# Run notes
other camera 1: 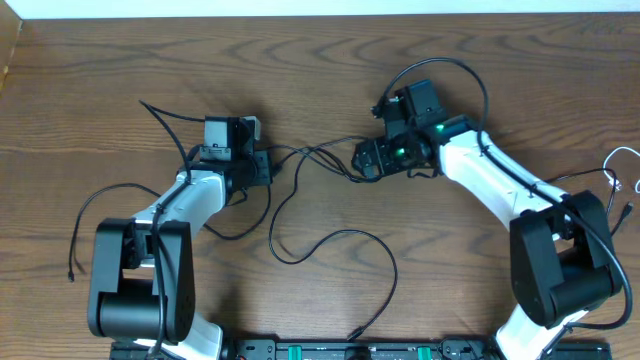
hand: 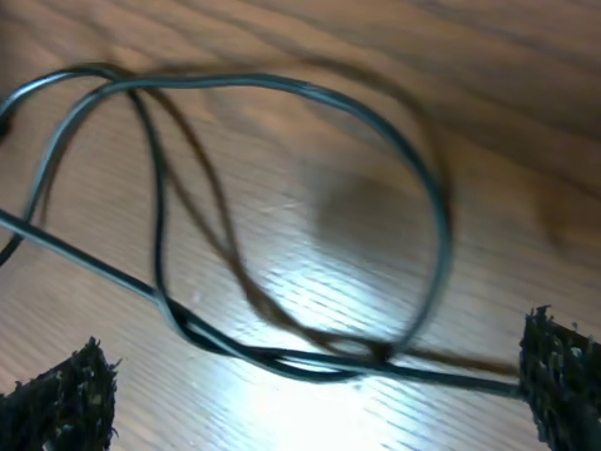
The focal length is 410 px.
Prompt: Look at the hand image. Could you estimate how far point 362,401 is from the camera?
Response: 0.152m

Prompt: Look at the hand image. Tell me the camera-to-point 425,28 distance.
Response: 0.132m

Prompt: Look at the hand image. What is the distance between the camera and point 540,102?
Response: 0.122m

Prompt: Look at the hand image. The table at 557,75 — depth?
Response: 0.120m

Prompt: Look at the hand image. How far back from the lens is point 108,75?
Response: 0.178m

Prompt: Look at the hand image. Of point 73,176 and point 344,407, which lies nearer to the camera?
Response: point 344,407

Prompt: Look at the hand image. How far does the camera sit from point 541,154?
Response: 0.124m

